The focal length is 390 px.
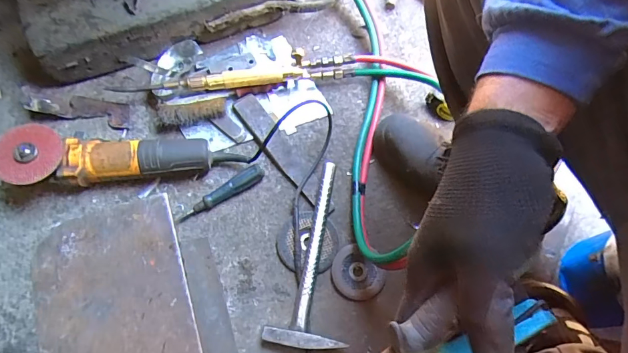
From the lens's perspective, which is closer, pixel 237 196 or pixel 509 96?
pixel 509 96

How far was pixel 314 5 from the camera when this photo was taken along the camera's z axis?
0.74 m

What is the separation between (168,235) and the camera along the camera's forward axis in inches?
14.00

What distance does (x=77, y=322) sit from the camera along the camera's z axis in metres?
0.33

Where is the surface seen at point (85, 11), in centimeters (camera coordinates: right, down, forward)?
(-35.3, -25.5, 60.0)

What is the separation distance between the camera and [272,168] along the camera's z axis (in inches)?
25.71

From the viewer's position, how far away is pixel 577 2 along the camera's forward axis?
0.23m

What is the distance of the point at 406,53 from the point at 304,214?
1.306 ft

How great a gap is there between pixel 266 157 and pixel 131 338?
0.38 meters

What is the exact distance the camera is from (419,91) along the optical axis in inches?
28.84

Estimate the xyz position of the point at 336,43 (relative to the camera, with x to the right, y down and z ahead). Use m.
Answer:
(0.044, -0.263, 0.767)

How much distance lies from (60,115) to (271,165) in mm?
355

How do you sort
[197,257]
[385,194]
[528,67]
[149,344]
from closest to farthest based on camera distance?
1. [528,67]
2. [149,344]
3. [197,257]
4. [385,194]

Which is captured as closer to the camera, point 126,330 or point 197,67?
point 126,330

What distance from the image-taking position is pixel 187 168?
1.964 ft

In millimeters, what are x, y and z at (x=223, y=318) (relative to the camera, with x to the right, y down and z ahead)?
(-131, 206, 564)

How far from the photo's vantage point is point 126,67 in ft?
2.21

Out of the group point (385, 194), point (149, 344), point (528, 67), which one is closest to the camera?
point (528, 67)

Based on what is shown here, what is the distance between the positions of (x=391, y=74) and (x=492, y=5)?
1.480 ft

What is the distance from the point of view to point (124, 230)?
1.162ft

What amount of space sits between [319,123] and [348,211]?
167 mm

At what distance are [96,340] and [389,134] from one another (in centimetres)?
47.3

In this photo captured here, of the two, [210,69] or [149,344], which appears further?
[210,69]
